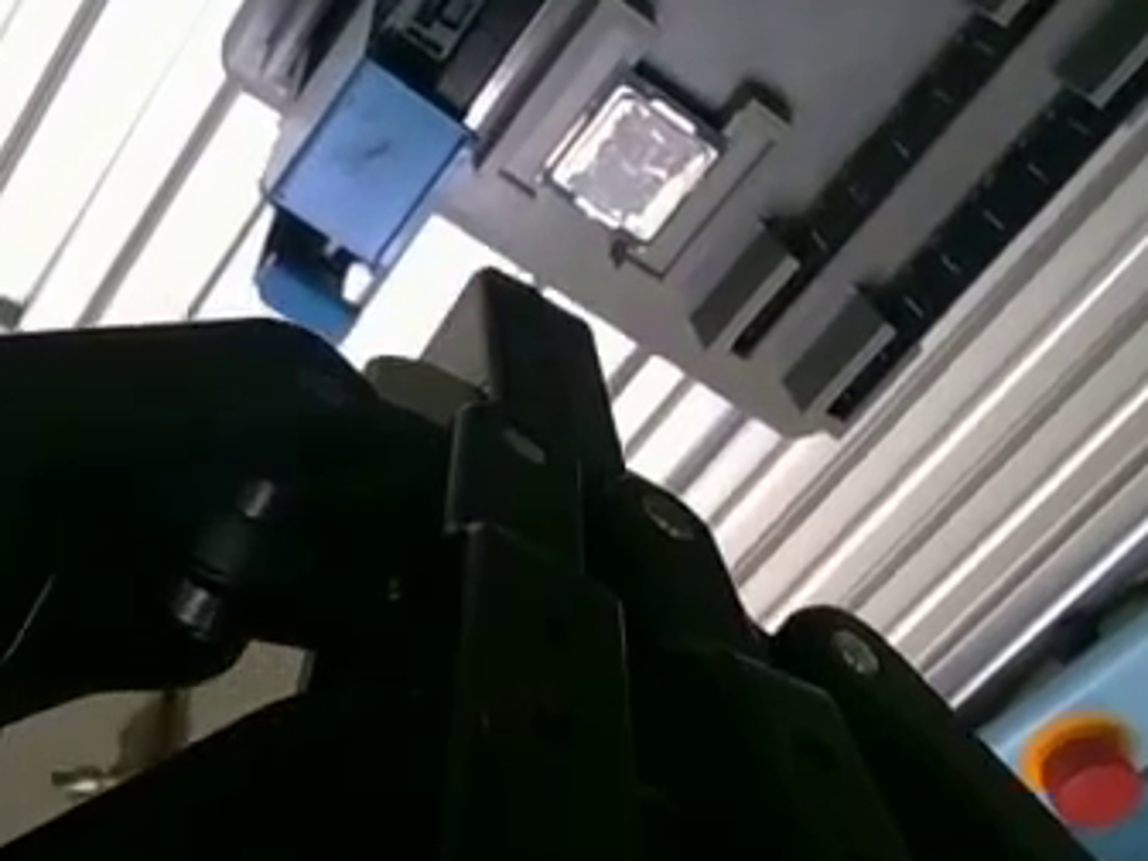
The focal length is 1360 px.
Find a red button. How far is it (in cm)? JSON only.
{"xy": [1095, 787], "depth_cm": 42.2}
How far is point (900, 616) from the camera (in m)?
0.448
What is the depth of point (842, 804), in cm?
8.7
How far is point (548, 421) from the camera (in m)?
0.131
